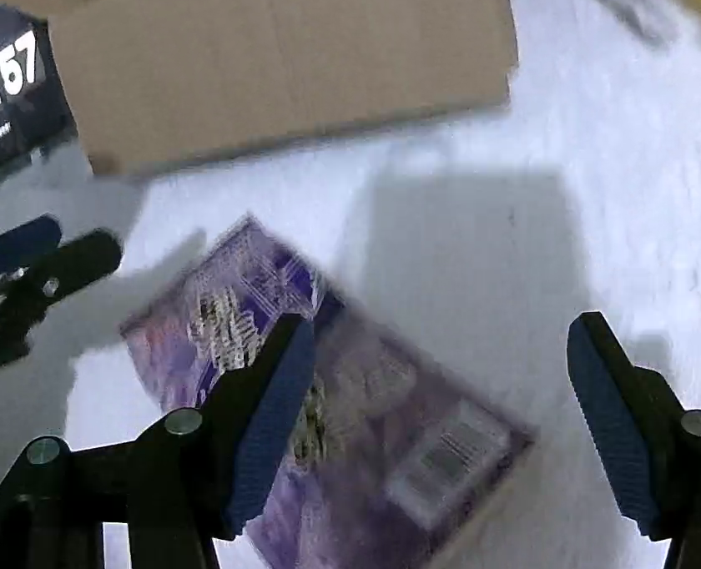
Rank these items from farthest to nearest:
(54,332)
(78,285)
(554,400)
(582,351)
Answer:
(54,332) → (78,285) → (554,400) → (582,351)

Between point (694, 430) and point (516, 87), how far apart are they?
9.17 inches

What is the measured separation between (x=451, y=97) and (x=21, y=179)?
0.441 metres

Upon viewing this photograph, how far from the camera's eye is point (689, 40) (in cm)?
22.0

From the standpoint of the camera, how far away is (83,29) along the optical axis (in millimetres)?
245

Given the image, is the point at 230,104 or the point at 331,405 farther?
the point at 230,104

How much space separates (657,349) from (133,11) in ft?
0.960

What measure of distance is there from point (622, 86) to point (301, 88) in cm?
16.7

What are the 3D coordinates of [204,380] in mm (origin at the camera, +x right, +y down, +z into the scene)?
(-64, 43, 214)

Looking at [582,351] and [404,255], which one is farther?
[404,255]

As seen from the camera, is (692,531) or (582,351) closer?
(692,531)

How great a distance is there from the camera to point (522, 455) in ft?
0.493

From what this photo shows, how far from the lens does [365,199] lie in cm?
25.1

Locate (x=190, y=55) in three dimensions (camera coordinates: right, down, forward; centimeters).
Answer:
(-8.9, -11.5, 24.2)

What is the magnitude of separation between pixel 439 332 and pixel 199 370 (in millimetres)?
106

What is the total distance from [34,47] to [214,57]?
0.314 metres

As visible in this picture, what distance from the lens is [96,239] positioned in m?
0.190

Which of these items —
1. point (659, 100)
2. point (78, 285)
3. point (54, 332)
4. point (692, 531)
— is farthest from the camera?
point (54, 332)

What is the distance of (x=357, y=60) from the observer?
0.747ft

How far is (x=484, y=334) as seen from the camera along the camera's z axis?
18.5 centimetres

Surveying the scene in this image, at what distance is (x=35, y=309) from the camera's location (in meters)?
0.162

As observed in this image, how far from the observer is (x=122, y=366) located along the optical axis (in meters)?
0.249

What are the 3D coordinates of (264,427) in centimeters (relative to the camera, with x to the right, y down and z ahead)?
(-1.6, 2.5, 8.8)
